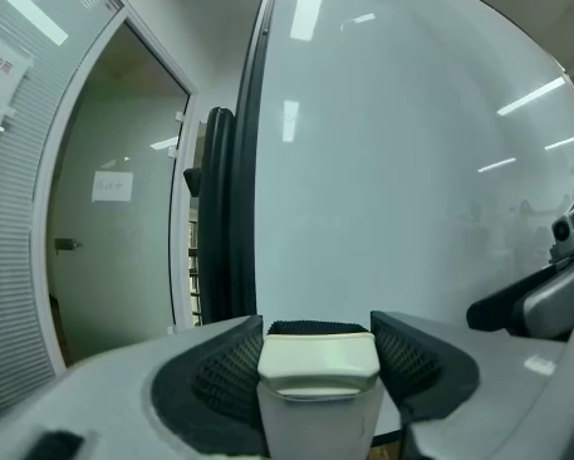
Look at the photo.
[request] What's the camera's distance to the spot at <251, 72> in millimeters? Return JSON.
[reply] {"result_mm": 145}
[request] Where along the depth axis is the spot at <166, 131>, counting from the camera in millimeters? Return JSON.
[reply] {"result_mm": 1208}
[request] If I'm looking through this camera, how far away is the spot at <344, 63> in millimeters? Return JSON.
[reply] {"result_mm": 146}
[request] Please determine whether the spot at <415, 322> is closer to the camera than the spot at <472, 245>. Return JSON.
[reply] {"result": true}
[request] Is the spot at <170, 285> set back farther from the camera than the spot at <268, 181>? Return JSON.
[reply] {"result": true}
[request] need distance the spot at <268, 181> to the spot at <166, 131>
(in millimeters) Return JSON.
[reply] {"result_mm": 1546}
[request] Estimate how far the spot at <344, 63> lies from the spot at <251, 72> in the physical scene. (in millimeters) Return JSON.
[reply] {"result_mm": 92}
